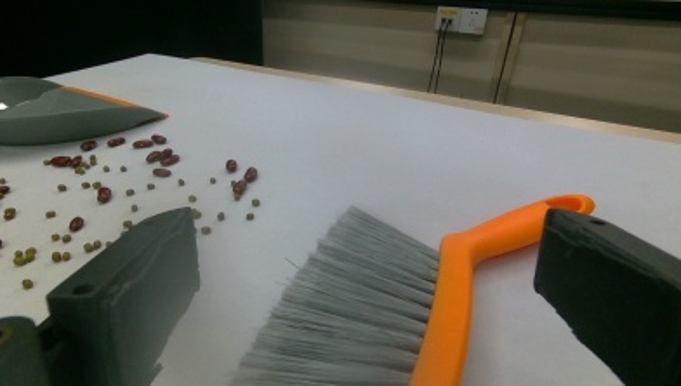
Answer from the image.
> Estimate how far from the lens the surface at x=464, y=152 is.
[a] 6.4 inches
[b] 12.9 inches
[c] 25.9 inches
b
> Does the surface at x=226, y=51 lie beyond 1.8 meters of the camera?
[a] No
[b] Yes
a
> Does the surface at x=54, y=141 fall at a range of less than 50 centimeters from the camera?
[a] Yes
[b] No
a
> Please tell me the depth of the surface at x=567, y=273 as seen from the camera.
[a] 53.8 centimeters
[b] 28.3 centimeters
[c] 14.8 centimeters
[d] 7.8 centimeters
d
